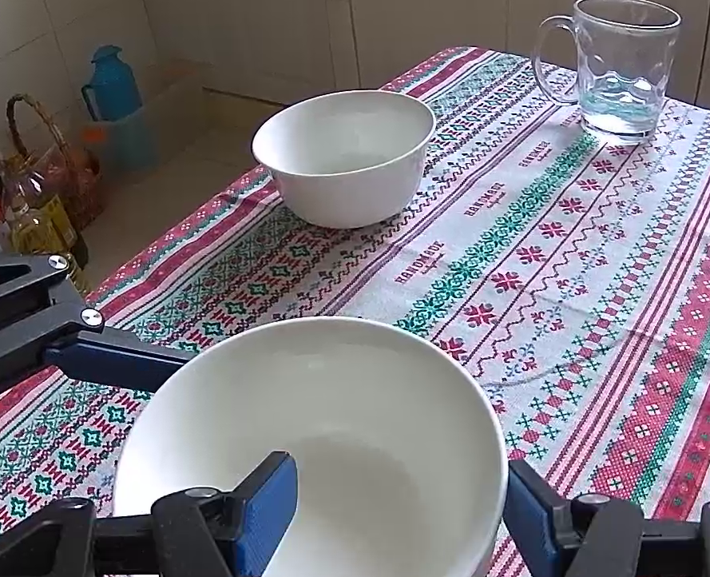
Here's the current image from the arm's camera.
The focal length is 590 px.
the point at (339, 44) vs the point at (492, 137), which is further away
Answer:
The point at (339, 44).
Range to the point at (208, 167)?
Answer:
1581 millimetres.
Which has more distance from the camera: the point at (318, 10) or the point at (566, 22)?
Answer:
The point at (318, 10).
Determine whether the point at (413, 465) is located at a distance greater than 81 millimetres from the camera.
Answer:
Yes.
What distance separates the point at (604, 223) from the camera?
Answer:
343 millimetres.
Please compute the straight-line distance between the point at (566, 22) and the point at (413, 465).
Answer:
367 millimetres.
